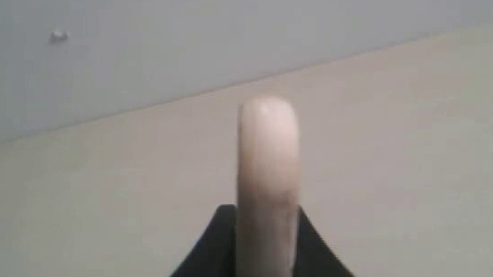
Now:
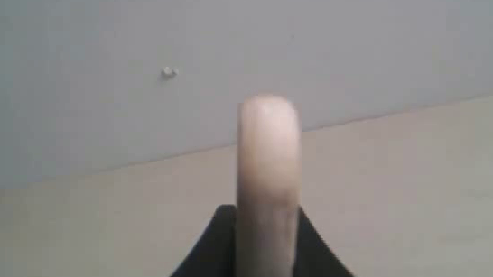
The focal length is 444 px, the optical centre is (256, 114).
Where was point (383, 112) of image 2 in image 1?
[279, 70]
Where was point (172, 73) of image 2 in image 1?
[64, 36]
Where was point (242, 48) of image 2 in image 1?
[137, 8]
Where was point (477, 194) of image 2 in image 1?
[355, 137]
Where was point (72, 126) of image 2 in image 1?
out of view
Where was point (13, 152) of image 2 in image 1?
out of view
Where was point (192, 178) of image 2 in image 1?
[94, 144]
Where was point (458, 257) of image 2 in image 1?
[335, 192]
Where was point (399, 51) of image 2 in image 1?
[290, 10]
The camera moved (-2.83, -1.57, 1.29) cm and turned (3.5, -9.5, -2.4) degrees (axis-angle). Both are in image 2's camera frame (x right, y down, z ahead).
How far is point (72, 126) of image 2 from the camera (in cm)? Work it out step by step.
Match in image 1: out of view, so can't triangulate
Depth by eye ≈ 66.4 cm
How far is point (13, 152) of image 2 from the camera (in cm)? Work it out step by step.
Match in image 1: out of view, so can't triangulate
Depth by eye ≈ 72.6 cm
